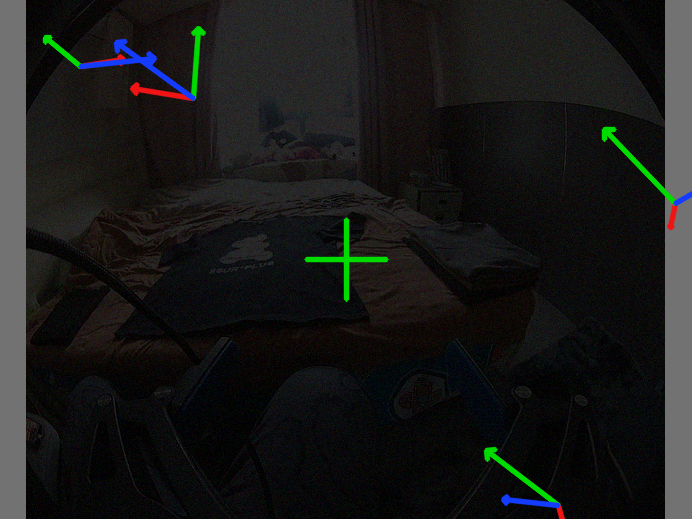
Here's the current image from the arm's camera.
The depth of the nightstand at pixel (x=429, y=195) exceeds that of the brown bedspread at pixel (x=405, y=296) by 117.4 centimetres.
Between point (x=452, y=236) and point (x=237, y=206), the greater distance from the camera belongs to point (x=237, y=206).
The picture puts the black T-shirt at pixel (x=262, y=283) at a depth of 55.6 centimetres.
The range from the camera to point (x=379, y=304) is 47.9 centimetres.
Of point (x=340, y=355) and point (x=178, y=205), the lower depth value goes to point (x=340, y=355).
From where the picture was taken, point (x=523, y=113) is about 107.0 centimetres away.
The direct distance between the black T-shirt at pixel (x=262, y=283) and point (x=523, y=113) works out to 171.9 centimetres.
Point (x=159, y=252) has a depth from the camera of 81.2 centimetres.
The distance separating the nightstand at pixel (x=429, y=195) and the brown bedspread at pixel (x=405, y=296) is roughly 139.0 centimetres.
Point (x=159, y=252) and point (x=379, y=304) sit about 86.8 centimetres from each other.
